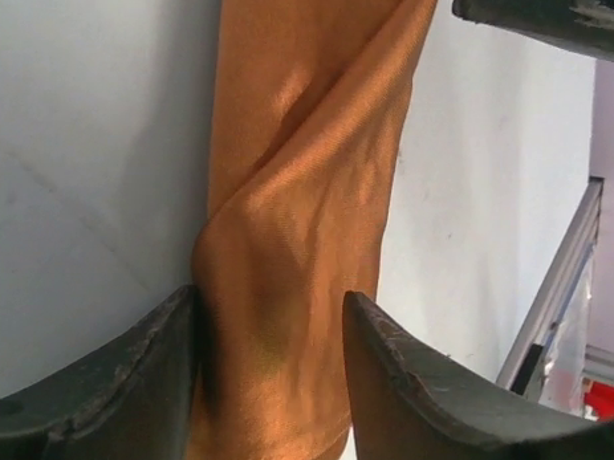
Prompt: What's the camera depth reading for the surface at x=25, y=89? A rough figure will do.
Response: 4 in.

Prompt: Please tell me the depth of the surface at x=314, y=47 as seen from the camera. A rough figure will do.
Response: 5 in.

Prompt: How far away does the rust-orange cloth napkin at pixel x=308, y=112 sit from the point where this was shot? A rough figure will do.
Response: 5 in.

